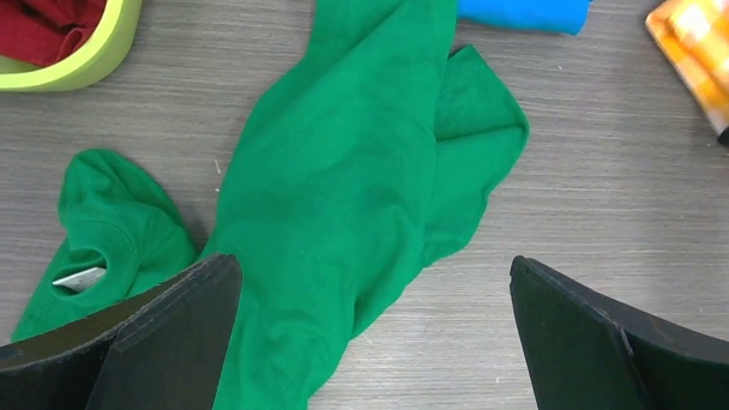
Input: Left/right offset of the white tag at (78, 283) with respect to the end effector, in m?
Output: left by 0.185 meters
Input: Do you know how far the fingertips are from the cloth at (704, 26), in m?
Output: 0.396 meters
Input: Project the fingertip-to-white tag at (78, 283) vector onto the approach axis: how long is it, in m?
Output: 0.069 meters
